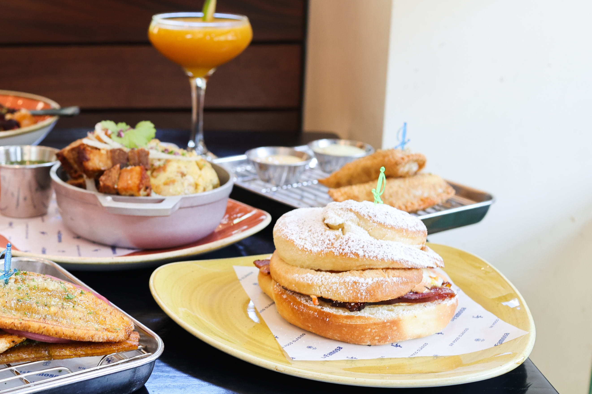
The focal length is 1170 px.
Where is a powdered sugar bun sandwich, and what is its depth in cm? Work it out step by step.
Position in the image: (358, 274)
Opposite edges: (254, 262), (456, 300)
Apparent size = √((456 - 254)² + (300 - 262)²) = 206 px
Physical size ≈ 13.6 cm
Distance from the camera = focal length × physical size / apparent size = 1170 × 13.6 / 206 = 77.2 cm
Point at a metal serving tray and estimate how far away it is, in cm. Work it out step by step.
Position in the image: (318, 196)
Opposite edges: (212, 160), (486, 212)
Apparent size = √((486 - 212)² + (212 - 160)²) = 279 px
Physical size ≈ 25.0 cm
Distance from the camera = focal length × physical size / apparent size = 1170 × 25.0 / 279 = 104.8 cm
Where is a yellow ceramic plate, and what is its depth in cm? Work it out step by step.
Position in the image: (255, 343)
Opposite edges: (157, 301), (534, 343)
Apparent size = √((534 - 157)² + (343 - 301)²) = 379 px
Physical size ≈ 25.3 cm
Distance from the camera = focal length × physical size / apparent size = 1170 × 25.3 / 379 = 78.1 cm
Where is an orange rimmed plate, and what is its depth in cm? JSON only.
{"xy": [64, 243], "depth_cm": 94.8}
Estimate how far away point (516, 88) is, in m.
1.230
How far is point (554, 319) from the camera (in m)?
1.261
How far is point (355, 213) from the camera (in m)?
0.819
